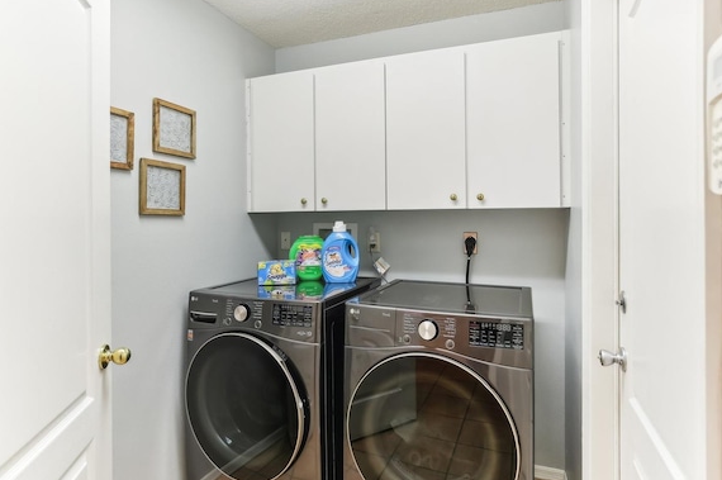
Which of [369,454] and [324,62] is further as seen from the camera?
[324,62]

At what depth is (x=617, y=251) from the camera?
46.1 inches

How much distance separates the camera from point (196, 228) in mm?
1947

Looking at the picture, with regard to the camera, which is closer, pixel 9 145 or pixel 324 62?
pixel 9 145

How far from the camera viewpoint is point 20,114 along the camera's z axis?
737 millimetres

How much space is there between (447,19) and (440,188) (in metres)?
1.03

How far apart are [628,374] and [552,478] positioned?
131cm

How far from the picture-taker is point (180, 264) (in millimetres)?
1861

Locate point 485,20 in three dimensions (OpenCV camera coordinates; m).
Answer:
(0.68, -1.19, 2.09)

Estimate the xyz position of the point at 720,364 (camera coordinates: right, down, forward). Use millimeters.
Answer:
(437, 151, 465)

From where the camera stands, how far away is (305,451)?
159cm

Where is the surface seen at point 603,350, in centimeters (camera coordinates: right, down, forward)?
(74, 34, 118)

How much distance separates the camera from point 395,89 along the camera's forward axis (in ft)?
6.34

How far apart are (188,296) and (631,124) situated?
6.15 feet

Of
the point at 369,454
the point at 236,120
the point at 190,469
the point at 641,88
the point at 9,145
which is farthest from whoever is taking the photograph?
the point at 236,120

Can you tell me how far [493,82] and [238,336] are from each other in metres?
1.60

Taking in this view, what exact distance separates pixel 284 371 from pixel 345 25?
188 centimetres

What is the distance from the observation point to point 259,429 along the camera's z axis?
1.70 meters

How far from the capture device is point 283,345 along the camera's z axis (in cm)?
162

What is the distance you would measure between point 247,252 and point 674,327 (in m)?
2.03

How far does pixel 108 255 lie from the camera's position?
3.57 ft

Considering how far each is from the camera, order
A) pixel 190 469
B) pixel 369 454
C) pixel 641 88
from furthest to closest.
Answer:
pixel 190 469, pixel 369 454, pixel 641 88
